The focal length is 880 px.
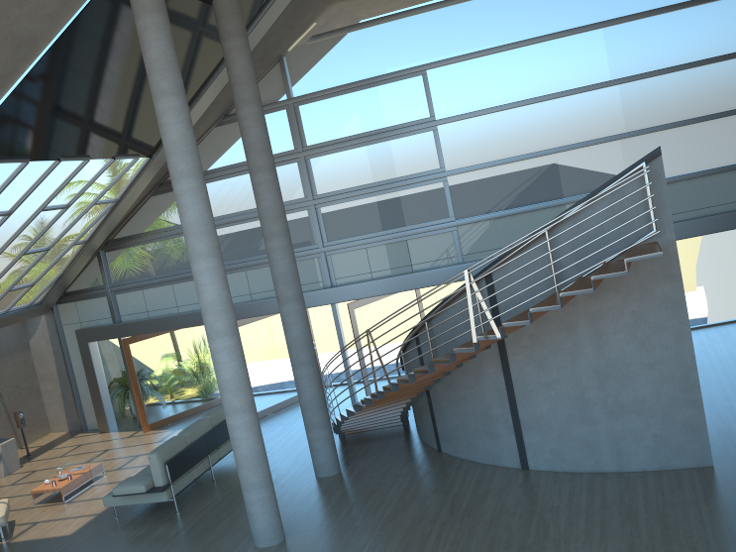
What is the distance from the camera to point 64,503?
13648 mm

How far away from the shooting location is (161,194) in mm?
17097

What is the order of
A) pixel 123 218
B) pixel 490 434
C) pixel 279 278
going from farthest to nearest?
pixel 123 218 → pixel 279 278 → pixel 490 434

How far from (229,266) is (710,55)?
30.0 ft

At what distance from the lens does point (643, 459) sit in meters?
10.3

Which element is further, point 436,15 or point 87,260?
point 87,260

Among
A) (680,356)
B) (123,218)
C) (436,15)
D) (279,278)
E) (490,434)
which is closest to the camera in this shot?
(680,356)

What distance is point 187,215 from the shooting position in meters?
9.85

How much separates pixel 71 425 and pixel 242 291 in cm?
573

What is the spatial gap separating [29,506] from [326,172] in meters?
7.63

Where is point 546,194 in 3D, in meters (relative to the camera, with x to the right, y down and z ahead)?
(3.05, -1.39, 15.33)

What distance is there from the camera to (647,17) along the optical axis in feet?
48.8

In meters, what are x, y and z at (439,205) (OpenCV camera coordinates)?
(1.25, -1.24, 15.62)

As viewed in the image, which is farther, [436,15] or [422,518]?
[436,15]

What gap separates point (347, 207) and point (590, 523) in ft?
27.1

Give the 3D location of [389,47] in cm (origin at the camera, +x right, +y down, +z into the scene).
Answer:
(37, -397, 1544)

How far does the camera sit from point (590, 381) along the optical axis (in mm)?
10406

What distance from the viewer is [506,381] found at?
435 inches

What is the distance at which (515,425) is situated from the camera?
11.1 metres

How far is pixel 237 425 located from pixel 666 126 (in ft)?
29.9

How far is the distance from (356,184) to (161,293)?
4690mm

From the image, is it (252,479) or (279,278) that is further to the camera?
(279,278)

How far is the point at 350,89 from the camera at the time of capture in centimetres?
1564
